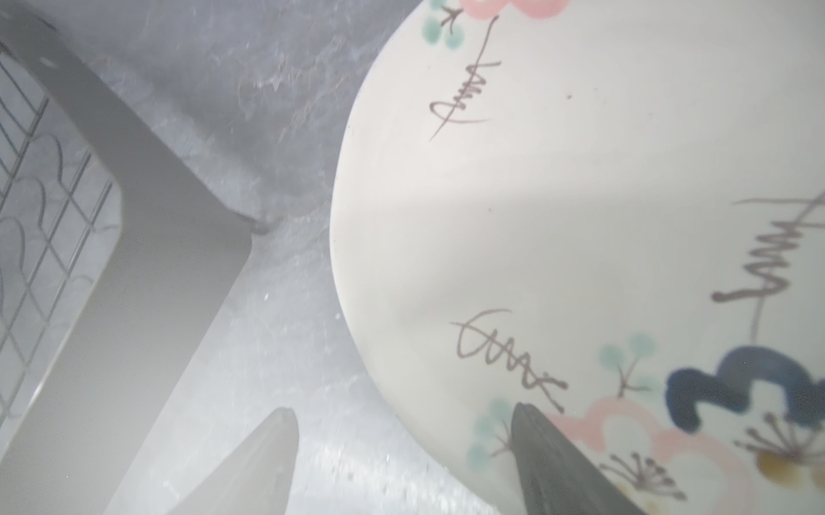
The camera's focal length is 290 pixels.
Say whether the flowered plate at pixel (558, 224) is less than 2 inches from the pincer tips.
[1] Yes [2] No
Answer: [2]
